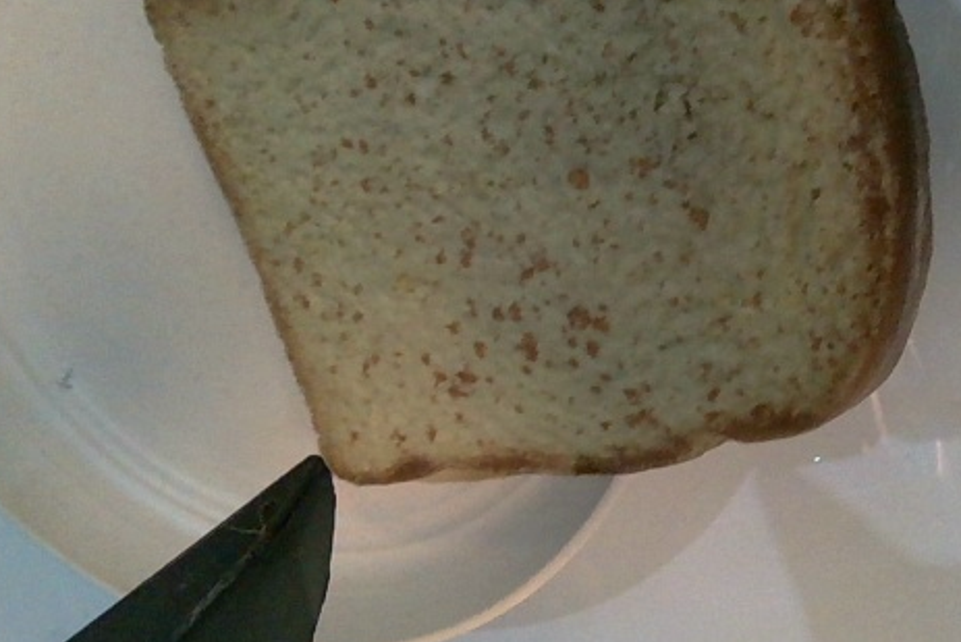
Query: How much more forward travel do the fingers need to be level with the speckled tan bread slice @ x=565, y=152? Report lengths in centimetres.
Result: 4.7 centimetres
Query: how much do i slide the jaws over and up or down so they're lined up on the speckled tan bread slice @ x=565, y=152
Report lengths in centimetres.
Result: 1.4 centimetres left, 2.6 centimetres up
